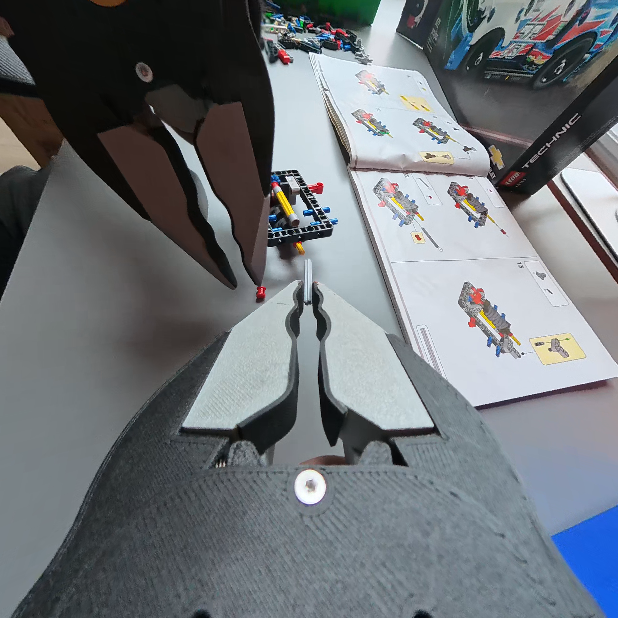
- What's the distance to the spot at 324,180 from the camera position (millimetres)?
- ~285 mm
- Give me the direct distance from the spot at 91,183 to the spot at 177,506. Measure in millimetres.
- ~285 mm
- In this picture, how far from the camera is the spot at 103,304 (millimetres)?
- ~185 mm
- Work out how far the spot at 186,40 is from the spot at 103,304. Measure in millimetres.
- ~165 mm
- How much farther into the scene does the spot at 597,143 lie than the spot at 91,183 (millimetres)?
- ~63 mm
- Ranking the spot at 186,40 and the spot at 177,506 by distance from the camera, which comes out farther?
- the spot at 186,40
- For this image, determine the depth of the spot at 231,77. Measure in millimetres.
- ~106 mm
